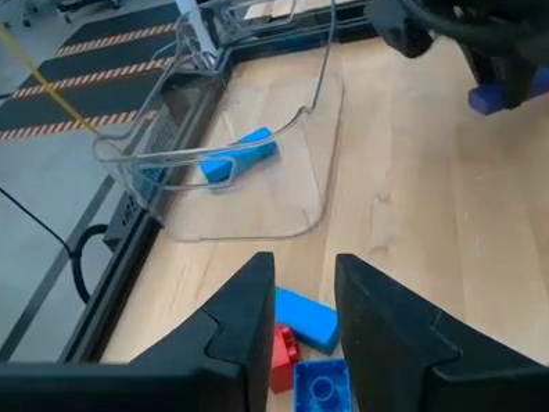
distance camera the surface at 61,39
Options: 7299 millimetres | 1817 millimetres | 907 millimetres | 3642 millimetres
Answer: 3642 millimetres
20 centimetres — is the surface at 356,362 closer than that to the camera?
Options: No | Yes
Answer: Yes
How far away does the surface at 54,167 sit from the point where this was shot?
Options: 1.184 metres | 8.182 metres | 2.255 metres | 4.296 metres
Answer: 2.255 metres
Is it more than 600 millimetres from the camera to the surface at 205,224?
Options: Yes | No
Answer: No
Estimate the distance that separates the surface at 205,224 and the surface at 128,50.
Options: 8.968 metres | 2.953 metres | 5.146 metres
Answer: 2.953 metres
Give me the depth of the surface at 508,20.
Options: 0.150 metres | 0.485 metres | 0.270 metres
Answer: 0.270 metres
